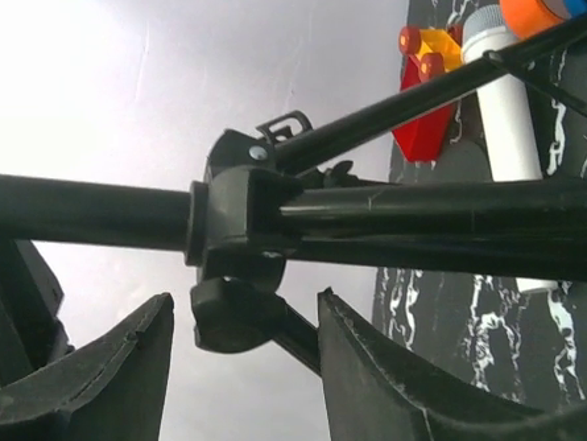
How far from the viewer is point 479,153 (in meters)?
0.48

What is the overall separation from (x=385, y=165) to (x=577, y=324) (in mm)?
388

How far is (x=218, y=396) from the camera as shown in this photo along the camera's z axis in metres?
0.71

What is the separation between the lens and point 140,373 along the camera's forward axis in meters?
0.10

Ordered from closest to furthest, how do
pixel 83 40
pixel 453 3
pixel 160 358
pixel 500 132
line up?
pixel 160 358 → pixel 500 132 → pixel 453 3 → pixel 83 40

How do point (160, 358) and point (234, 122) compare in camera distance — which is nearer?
point (160, 358)

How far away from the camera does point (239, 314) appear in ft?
0.46

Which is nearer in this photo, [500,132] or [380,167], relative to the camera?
[500,132]

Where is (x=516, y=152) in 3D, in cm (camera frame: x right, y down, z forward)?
(16.7, -5.1, 40.5)

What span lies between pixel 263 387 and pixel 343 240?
2.034ft

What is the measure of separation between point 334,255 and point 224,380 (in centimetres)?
60.7

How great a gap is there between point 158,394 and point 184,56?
605 mm

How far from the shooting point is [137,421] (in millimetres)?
99

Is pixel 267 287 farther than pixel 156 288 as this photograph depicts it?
No

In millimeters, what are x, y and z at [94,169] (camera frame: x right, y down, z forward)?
(-255, -65, 644)

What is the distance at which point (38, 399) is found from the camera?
72mm

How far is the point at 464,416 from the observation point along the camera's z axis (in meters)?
0.07

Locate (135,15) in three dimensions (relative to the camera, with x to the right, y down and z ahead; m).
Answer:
(-0.199, -0.257, 0.642)

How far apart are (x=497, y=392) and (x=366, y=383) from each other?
0.39 metres

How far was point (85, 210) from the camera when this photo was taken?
0.14m

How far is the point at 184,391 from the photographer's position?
0.69 meters

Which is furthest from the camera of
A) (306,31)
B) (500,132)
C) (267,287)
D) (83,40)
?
(306,31)

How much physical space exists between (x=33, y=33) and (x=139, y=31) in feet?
0.42
